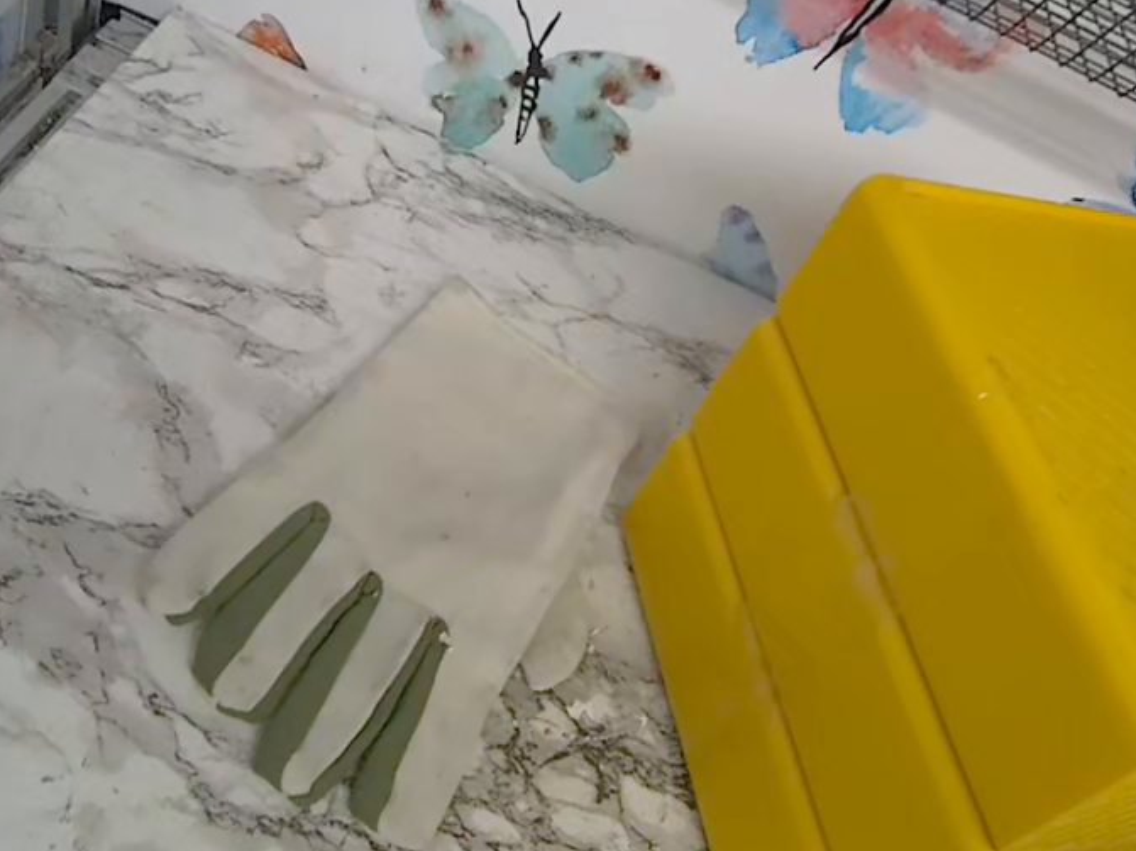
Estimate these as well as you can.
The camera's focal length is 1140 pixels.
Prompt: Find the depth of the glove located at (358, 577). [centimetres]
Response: 48.0 centimetres.

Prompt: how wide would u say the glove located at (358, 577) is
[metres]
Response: 0.138 metres.

